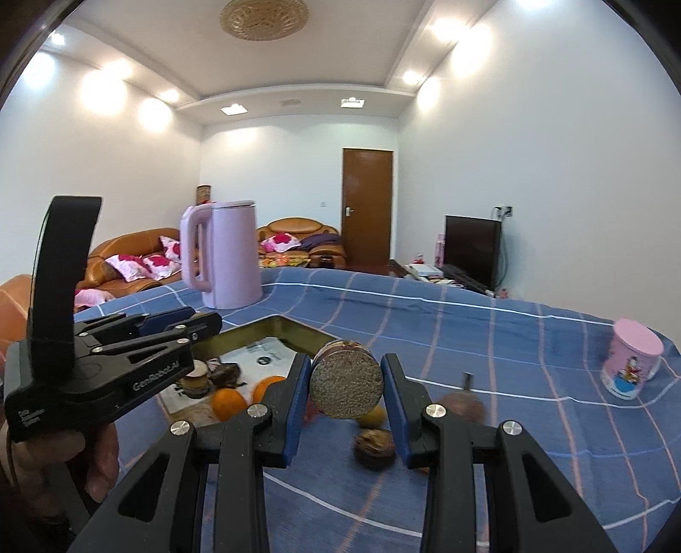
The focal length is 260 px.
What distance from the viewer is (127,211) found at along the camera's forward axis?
2301 millimetres

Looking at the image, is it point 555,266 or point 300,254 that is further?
point 300,254

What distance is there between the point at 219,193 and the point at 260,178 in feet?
2.642

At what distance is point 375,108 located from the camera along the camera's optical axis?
350.9 centimetres

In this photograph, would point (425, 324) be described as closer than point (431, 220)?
Yes

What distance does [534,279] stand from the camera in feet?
3.934

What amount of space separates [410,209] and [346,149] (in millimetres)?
1594

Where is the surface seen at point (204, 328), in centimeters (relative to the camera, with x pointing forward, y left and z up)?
(17.0, 10.1, -2.6)

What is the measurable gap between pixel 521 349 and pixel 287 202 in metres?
4.326

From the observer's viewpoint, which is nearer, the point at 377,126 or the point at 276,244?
the point at 276,244

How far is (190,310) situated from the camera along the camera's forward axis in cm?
19.8

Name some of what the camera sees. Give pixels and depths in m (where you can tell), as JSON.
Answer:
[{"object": "small green fruit", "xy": [373, 415]}, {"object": "dark stemmed fruit", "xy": [462, 404], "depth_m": 0.186}, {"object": "walnut-like fruit", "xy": [375, 449], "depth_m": 0.172}, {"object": "tray", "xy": [273, 326], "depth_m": 0.357}]

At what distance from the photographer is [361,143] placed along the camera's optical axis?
397.4 centimetres

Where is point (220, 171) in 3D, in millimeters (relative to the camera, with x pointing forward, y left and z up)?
(3920, 2187, 2157)

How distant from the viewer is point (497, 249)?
1.386 metres

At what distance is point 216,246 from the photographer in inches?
17.91

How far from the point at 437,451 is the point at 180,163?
4707 millimetres

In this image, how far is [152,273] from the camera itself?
1.990 metres
